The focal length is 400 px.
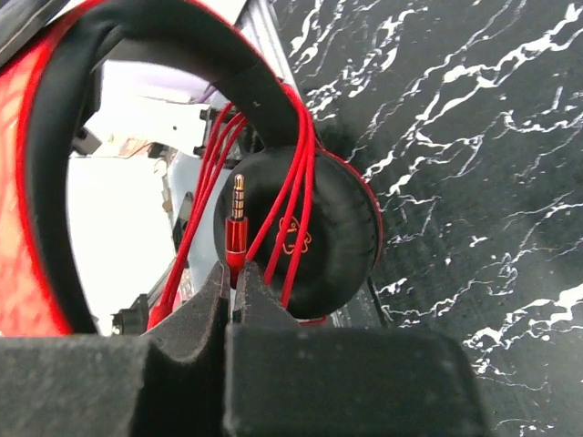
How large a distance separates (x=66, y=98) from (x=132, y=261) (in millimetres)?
1146

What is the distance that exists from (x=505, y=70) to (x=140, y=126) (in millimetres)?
391

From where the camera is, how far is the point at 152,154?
3.670ft

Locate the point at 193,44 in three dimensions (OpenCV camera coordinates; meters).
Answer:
(-0.033, -0.058, 0.130)

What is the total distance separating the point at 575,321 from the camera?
306 millimetres

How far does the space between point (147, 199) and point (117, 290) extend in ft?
0.938

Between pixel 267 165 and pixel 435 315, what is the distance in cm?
28.0

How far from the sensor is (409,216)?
0.425 metres

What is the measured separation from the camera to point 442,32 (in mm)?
404

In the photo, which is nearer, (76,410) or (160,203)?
(76,410)

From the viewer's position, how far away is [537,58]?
1.095 feet

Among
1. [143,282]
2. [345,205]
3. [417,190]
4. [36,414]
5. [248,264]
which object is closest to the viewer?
[36,414]

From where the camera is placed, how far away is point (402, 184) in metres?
0.435

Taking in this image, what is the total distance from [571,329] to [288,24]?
539 mm

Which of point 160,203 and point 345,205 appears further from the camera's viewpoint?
point 160,203

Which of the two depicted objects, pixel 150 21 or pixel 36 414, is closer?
pixel 36 414

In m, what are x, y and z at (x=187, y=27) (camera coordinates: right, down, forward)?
(-0.033, -0.061, 0.124)

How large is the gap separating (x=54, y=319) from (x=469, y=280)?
36.1cm

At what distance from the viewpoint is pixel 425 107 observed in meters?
0.415

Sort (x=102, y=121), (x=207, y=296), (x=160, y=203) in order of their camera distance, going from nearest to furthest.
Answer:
(x=207, y=296)
(x=102, y=121)
(x=160, y=203)

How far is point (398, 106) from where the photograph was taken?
0.443 meters

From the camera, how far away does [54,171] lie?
0.086 m

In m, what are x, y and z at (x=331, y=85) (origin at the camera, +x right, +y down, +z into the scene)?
(0.052, -0.178, 0.534)
